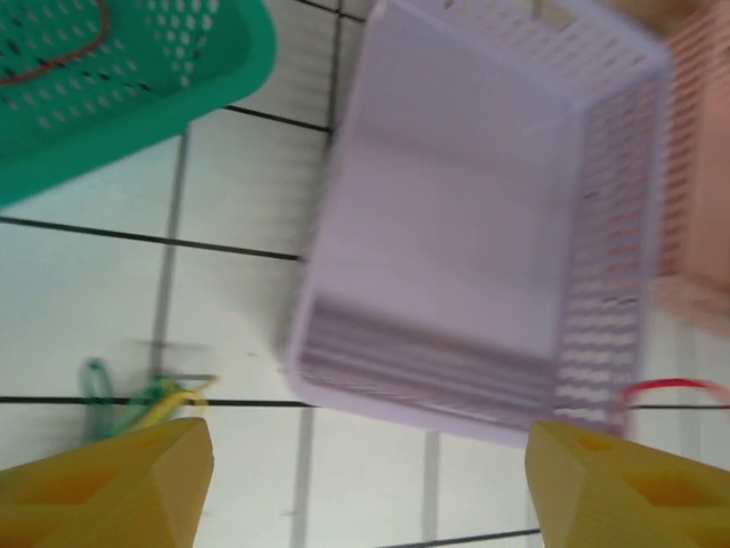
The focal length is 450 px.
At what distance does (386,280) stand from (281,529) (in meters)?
0.18

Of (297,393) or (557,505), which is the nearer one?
(557,505)

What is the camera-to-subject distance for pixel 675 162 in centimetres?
38.9

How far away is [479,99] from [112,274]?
1.051ft

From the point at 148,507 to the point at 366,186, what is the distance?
0.961 feet

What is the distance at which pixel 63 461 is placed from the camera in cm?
7.3

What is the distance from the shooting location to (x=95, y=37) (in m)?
0.28

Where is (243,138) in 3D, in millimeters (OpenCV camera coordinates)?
(-83, -96, 314)

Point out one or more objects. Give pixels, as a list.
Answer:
- red strand [70,58]

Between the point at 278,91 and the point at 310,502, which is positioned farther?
the point at 278,91

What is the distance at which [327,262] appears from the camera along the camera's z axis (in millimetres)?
323

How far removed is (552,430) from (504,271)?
0.31 meters

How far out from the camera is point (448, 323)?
356 mm

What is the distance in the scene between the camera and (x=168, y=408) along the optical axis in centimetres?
27.1

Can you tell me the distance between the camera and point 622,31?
358 millimetres

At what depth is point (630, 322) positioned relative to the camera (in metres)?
0.33

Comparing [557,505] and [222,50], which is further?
[222,50]

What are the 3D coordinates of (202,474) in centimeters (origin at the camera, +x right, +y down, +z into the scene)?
(-3.3, 4.0, 9.1)
